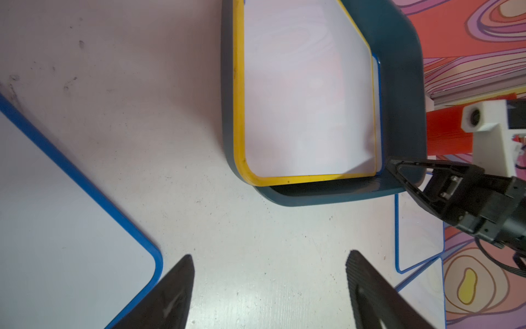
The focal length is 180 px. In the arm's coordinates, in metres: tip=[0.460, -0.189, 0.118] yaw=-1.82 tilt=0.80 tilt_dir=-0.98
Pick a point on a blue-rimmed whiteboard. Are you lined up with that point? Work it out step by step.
Blue-rimmed whiteboard: pixel (81, 267)
Where the gripper would land if lowered vertically: (205, 227)
Offset right in the picture ~ -0.086 m
Offset up in the picture ~ -0.016 m
Picture right, in the arm's axes = (cos(yaw), sin(yaw)) = (cos(-1.82), sin(-1.82)) = (-0.247, -0.969)
Picture up, in the arm's axes = (-sin(yaw), cos(yaw)) = (0.969, -0.247)
Move = offset right * picture right + offset up * picture up = -0.086 * (-0.247, -0.969) + (-0.016) * (0.969, -0.247) = (0.006, 0.087) m
Goal = tip + move = (0.460, -0.189) + (0.006, 0.087) = (0.466, -0.102) m
Length of the move = sqrt(0.006**2 + 0.087**2) = 0.087 m
Lined up (within 0.02 m)? 0.087 >= 0.02, so no
